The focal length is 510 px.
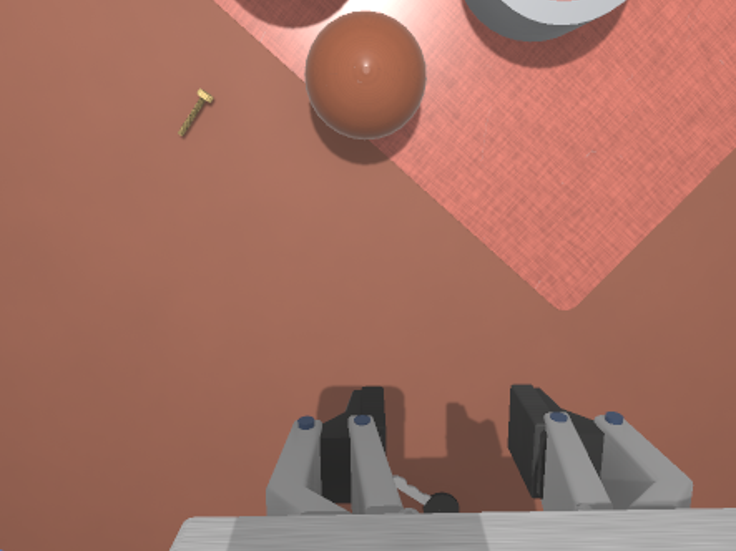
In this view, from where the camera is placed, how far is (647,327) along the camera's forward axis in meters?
0.355

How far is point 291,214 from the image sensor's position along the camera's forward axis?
1.083ft

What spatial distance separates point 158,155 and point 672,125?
12.84 inches

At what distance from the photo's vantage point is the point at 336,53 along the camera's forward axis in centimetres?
24.6

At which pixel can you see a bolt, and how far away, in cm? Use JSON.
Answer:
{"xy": [195, 110], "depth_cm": 30.6}

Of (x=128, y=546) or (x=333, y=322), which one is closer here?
(x=333, y=322)

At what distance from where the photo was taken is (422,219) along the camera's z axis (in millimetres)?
332

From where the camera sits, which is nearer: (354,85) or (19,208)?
(354,85)

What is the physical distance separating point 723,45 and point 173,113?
34.2cm

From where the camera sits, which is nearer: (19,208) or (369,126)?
(369,126)

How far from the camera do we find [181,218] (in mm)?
330

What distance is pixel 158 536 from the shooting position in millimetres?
395

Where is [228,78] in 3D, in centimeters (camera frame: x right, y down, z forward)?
(-8.5, -12.1, 30.7)

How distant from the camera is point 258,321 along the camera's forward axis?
349mm

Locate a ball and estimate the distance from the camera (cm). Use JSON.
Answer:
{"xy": [366, 75], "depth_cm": 24.5}

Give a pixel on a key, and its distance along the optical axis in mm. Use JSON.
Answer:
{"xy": [429, 500], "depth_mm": 386}

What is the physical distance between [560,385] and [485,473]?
0.288ft

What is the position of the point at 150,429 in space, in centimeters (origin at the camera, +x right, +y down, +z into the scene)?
(-15.7, 11.0, 37.1)

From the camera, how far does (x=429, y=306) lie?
1.142 ft

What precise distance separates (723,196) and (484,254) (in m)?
0.162
